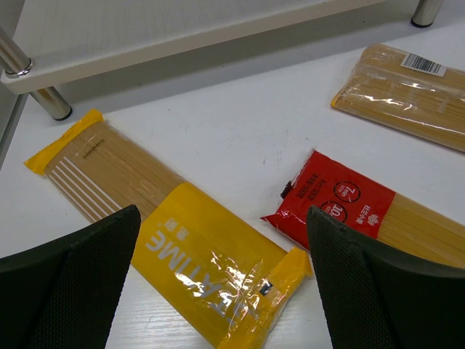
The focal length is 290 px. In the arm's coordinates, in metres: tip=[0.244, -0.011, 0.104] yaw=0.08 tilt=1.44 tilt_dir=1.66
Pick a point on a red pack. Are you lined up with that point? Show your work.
Red pack: pixel (347, 195)
Going straight down, the gripper lands at: (236, 253)
Error right in the picture ~ 0.089 m
Error up in the picture ~ 0.042 m
Picture right, in the arm's axes = (cos(yaw), sin(yaw)) = (cos(0.08), sin(0.08)) = (0.997, 0.080)
Picture up, in the arm's axes = (-sin(yaw), cos(yaw)) = (-0.080, 0.997)
Move = error right * picture right + error up * picture up = 0.089 * (0.997, 0.080) + 0.042 * (-0.080, 0.997) = (0.085, 0.049) m
New position = tip + move = (0.244, -0.011) + (0.085, 0.049) = (0.329, 0.038) m
Length of the move = sqrt(0.085**2 + 0.049**2) = 0.098 m
Lined up (within 0.02 m)? 0.098 >= 0.02, so no
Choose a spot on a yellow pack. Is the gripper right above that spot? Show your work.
Yellow pack: pixel (229, 280)
Going straight down, the gripper lands at: (236, 253)
Error right in the picture ~ -0.005 m
Error up in the picture ~ -0.019 m
Picture right, in the arm's axes = (cos(yaw), sin(yaw)) = (cos(0.08), sin(0.08)) = (0.997, 0.080)
Picture up, in the arm's axes = (-sin(yaw), cos(yaw)) = (-0.080, 0.997)
Move = error right * picture right + error up * picture up = -0.005 * (0.997, 0.080) + (-0.019) * (-0.080, 0.997) = (-0.003, -0.019) m
New position = tip + move = (0.244, -0.011) + (-0.003, -0.019) = (0.241, -0.030) m
Length of the move = sqrt((-0.003)**2 + (-0.019)**2) = 0.019 m
Lined up (within 0.02 m)? 0.019 < 0.02, so yes
